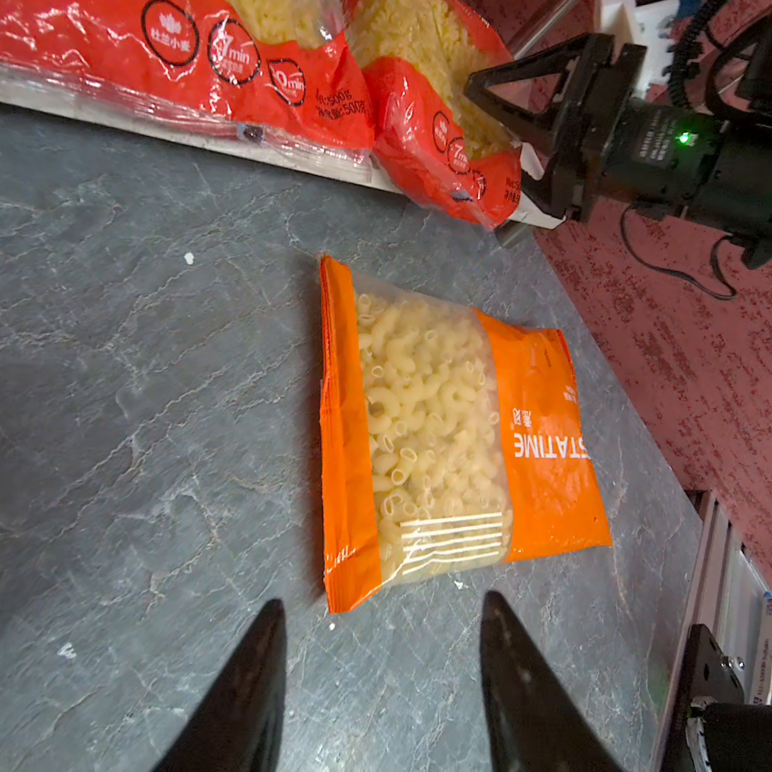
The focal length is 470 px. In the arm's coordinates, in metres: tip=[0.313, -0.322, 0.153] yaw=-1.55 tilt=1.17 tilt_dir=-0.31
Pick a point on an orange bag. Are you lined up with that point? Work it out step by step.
Orange bag: pixel (444, 428)
Spot straight below the gripper: (169, 659)
Offset right in the picture ≈ 0.127 m
Offset up in the picture ≈ 0.114 m
Picture right, in the arm's axes = (cos(yaw), sin(yaw)) = (cos(-1.55), sin(-1.55)) = (0.021, -1.000)
Picture up, in the arm's axes = (-sin(yaw), cos(yaw)) = (1.000, 0.021)
Move = offset right × picture right + offset up × picture up = 0.127 × (0.021, -1.000) + 0.114 × (1.000, 0.021) = (0.117, -0.125) m
New position = tip + move = (0.313, -0.322) + (0.117, -0.125) = (0.430, -0.447) m
Distance to move = √(0.117² + (-0.125)²) = 0.171 m
Lined up (within 0.02 m)? 0.171 ≥ 0.02, so no
